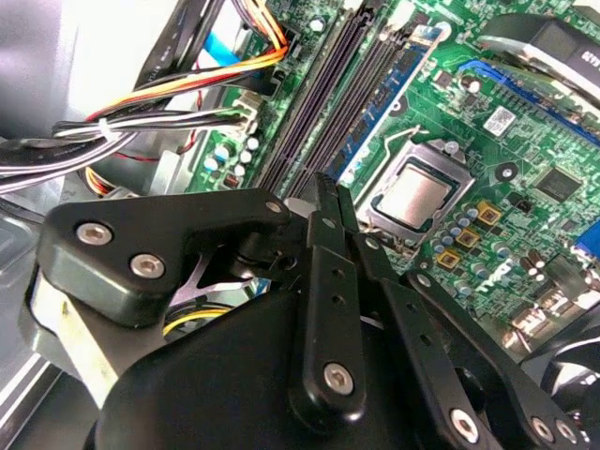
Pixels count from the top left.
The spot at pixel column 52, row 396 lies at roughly eight inches from the camera.
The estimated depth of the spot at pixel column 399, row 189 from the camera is eight inches.
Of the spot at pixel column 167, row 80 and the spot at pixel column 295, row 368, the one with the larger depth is the spot at pixel column 167, row 80.
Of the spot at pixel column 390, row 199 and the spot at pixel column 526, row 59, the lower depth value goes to the spot at pixel column 526, row 59.
